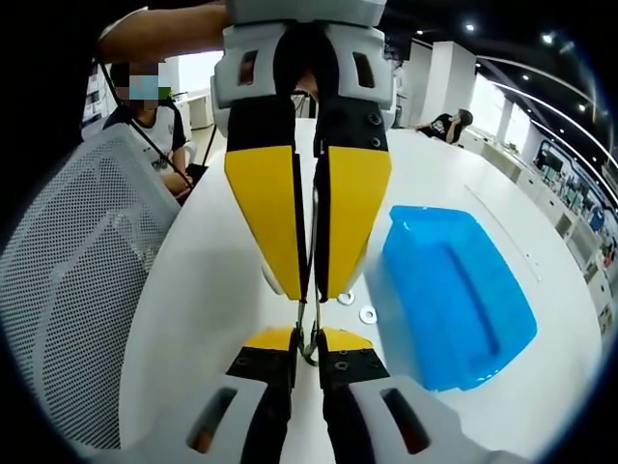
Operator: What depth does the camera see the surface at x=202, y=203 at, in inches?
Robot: About 9.9 in.
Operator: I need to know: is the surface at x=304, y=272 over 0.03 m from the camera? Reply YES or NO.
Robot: YES
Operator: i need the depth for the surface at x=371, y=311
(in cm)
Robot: I'd estimate 15.8 cm.
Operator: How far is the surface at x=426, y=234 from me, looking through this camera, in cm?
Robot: Estimated at 20.3 cm.
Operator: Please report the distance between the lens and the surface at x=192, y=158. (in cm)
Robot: Approximately 88.9 cm.
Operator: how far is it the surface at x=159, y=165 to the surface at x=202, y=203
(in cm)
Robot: roughly 60.2 cm
